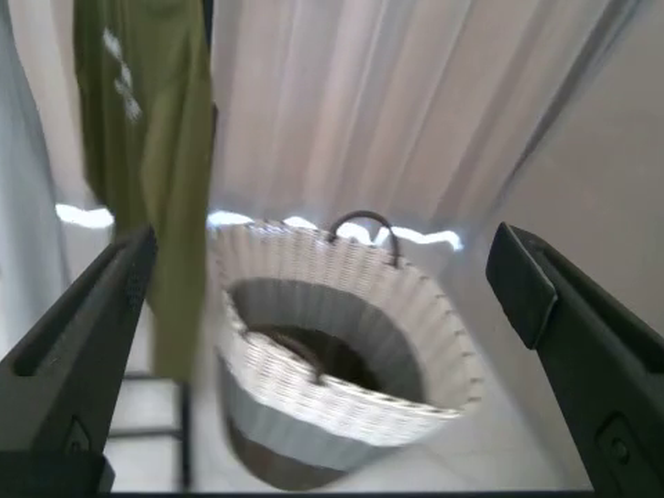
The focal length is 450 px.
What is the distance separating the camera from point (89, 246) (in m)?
1.302

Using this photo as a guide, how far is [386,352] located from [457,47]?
931 mm

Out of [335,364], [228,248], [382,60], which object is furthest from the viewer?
[382,60]

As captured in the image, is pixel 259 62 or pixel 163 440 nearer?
pixel 163 440

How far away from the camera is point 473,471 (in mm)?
1150

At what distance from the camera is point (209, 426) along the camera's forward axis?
1.012m

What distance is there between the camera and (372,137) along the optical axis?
1.489m

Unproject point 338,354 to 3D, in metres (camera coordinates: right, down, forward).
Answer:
(0.013, 0.254, 1.082)

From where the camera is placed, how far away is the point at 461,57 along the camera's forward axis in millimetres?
1372

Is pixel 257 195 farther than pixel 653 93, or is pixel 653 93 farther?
pixel 257 195

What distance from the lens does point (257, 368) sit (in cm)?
69.9

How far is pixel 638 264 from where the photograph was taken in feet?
3.506

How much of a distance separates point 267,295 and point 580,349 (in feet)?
2.983

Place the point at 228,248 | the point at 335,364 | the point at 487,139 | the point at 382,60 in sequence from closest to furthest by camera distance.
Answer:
1. the point at 228,248
2. the point at 335,364
3. the point at 382,60
4. the point at 487,139

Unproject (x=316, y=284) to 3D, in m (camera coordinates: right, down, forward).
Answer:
(-0.037, 0.077, 0.993)

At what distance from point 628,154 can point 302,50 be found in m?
0.857

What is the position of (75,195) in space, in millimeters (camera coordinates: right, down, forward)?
(-817, -171, 1345)

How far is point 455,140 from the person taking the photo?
1577 mm

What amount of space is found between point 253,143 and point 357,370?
77.2cm

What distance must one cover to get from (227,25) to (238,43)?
0.054 m

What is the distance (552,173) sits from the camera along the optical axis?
1.306 meters

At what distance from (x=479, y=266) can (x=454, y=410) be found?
3.070 feet

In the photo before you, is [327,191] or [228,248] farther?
[327,191]
